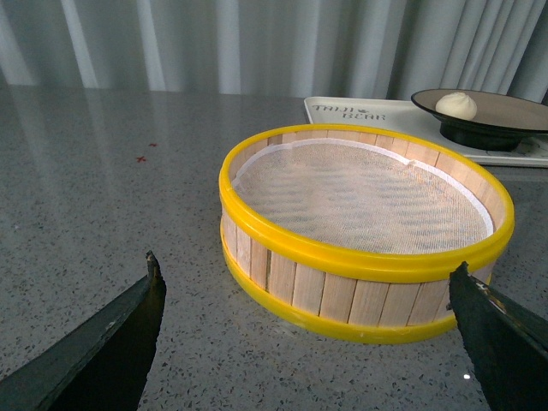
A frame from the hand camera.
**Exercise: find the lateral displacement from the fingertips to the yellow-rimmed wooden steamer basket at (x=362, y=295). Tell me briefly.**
Probably 40 mm to the right.

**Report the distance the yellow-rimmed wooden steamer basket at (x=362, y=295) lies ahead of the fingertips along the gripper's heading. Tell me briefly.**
Something like 63 mm.

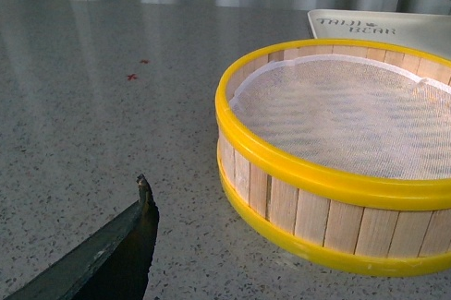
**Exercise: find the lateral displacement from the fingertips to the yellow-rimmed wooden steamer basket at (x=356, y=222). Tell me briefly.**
Probably 33 mm to the right.

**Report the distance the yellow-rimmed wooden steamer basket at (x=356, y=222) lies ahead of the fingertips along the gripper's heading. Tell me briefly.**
Something like 63 mm.

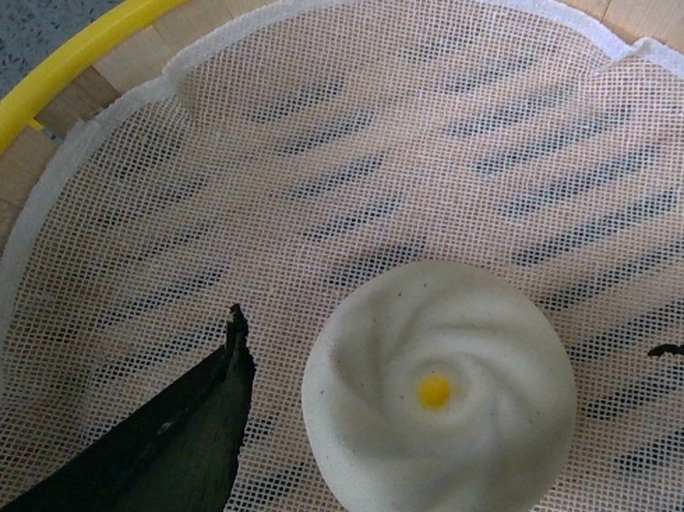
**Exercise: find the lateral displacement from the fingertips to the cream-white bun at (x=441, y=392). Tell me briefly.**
Probably 6 mm to the left.

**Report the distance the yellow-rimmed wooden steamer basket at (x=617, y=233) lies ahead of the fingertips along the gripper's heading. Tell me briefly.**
Something like 47 mm.

